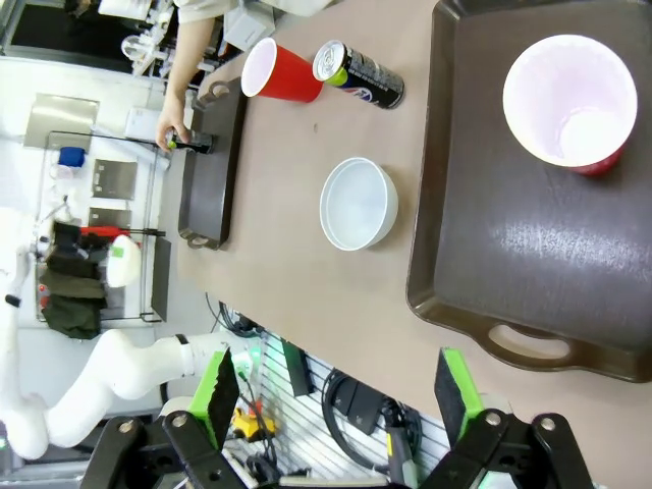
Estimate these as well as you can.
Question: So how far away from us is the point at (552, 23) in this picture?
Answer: Relative to the camera, the point at (552, 23) sits at a depth of 28 cm.

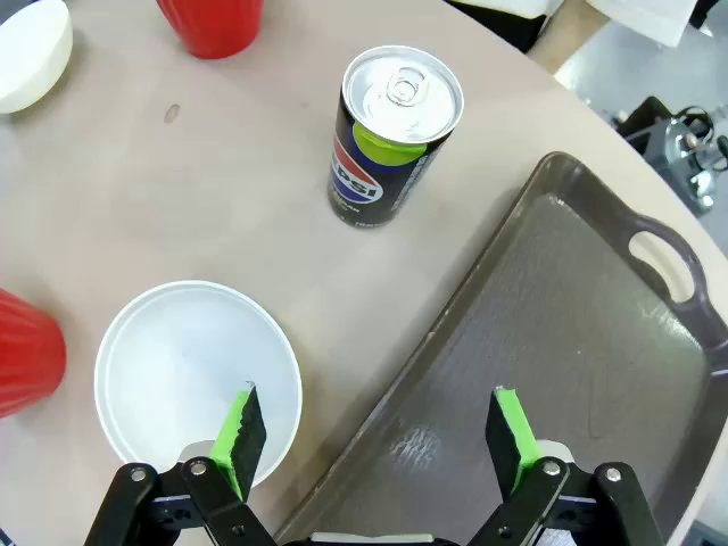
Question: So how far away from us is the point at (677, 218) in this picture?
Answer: Relative to the camera, the point at (677, 218) sits at a depth of 30 cm.

